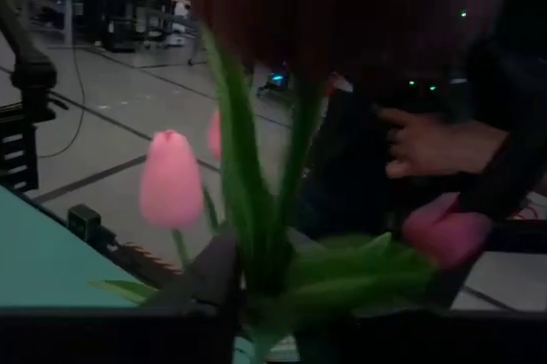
lateral move to align with the red tulip at (444, 233)	Right: 118 mm
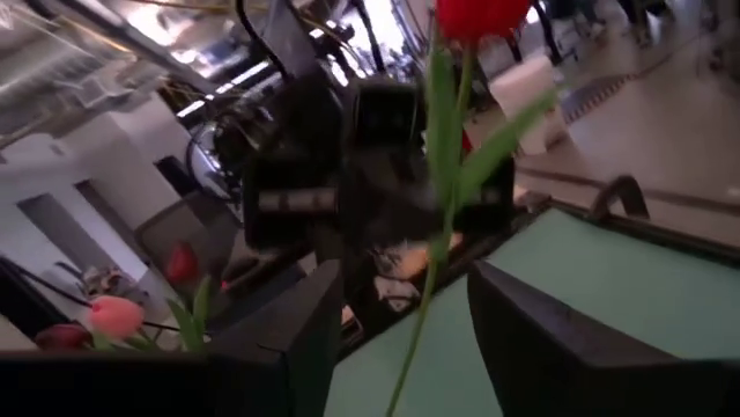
lateral move to align with the leaf at (189, 334)	Left: 231 mm
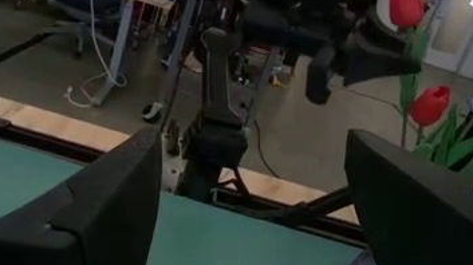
lateral move to align with the red tulip at (429, 106)	Right: 211 mm
